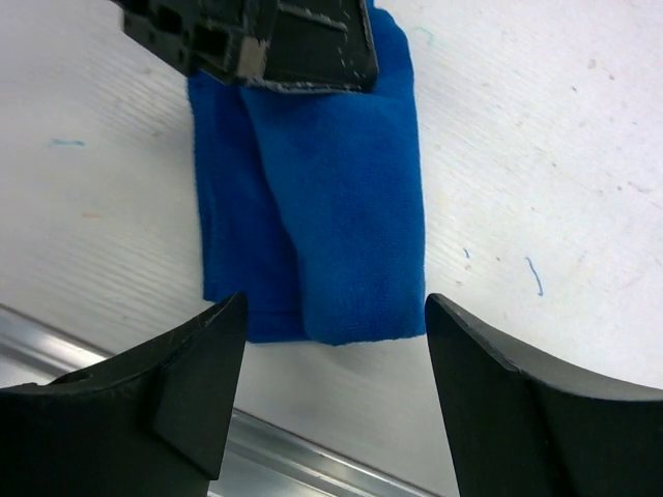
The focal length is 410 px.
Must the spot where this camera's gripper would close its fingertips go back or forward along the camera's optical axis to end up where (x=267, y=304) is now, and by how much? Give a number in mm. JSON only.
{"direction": "forward", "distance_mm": 53}

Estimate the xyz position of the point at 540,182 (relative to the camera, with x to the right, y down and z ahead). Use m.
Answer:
(0.117, -0.042, 0.237)

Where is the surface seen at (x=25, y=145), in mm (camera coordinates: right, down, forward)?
(-152, -53, 195)

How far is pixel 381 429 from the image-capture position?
220mm

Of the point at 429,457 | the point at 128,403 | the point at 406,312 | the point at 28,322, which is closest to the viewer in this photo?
the point at 128,403

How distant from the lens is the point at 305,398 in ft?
0.701

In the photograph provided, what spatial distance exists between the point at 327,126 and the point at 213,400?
0.343ft

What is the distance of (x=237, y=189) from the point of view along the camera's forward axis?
7.81 inches

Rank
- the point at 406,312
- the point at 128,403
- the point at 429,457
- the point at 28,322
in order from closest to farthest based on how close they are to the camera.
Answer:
the point at 128,403
the point at 406,312
the point at 28,322
the point at 429,457

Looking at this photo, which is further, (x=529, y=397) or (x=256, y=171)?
(x=256, y=171)

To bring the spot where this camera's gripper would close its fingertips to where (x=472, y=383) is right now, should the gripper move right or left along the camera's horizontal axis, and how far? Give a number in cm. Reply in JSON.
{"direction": "right", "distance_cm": 3.4}

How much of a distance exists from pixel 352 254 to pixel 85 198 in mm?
142

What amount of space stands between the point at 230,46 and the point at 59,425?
0.275 ft

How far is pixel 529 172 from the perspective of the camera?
23.6 cm

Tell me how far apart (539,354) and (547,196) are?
17.5 centimetres

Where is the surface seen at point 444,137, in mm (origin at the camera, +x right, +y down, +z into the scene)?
(59, -66, 228)

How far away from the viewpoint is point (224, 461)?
8.10 inches

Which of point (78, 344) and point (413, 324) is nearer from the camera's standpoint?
point (413, 324)

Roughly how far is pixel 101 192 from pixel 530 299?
23.8 cm

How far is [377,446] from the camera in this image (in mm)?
219

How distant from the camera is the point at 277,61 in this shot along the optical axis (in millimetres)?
135

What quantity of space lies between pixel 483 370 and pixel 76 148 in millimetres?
210

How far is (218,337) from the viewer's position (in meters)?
0.113

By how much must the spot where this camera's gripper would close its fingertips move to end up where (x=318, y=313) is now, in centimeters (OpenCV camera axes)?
(-0.7, 0.4, 0.3)

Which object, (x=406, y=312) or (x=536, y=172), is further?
(x=536, y=172)

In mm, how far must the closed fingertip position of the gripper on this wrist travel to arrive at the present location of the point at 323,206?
36

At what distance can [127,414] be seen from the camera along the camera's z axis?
0.066m
